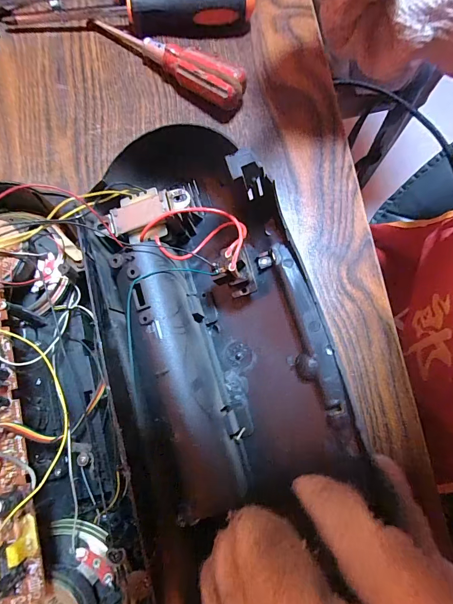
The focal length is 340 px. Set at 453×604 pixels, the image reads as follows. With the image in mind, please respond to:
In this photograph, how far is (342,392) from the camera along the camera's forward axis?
18.5cm

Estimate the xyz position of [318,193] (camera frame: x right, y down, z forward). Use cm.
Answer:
(6.6, -7.7, 26.0)

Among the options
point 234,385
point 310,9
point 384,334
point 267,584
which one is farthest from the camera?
point 310,9

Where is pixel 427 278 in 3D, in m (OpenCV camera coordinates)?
(0.176, -0.017, 0.311)

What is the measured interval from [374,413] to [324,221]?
13.7 cm

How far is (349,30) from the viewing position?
0.744 feet

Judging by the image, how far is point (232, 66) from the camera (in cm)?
25.2

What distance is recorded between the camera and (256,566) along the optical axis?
10.9 centimetres

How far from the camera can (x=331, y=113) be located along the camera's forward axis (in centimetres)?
27.7

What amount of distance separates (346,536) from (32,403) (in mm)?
159

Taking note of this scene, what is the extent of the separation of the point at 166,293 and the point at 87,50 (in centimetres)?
22.5

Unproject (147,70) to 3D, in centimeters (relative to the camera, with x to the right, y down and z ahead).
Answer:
(-6.4, -17.7, 27.7)

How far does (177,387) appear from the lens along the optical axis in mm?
175

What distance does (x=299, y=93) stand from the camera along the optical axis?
283 millimetres

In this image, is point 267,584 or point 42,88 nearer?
point 267,584

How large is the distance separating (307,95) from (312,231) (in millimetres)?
113

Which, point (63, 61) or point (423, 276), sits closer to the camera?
point (63, 61)

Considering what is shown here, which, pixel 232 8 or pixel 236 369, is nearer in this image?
pixel 236 369

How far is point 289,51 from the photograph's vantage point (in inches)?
11.45

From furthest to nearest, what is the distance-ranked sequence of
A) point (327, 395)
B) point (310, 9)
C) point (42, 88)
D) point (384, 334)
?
point (310, 9), point (42, 88), point (384, 334), point (327, 395)

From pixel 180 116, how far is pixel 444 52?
0.563 ft

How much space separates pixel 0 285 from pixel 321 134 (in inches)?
9.62

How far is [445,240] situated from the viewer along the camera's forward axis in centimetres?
28.5
